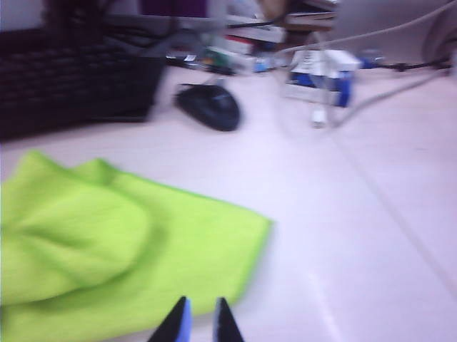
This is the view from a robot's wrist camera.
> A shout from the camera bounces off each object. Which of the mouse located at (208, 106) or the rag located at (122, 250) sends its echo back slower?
the mouse
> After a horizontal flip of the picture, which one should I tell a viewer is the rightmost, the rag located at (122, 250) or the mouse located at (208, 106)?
the rag
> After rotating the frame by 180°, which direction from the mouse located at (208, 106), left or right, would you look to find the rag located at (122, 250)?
right
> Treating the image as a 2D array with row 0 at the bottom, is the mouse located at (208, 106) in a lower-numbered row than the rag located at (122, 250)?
no
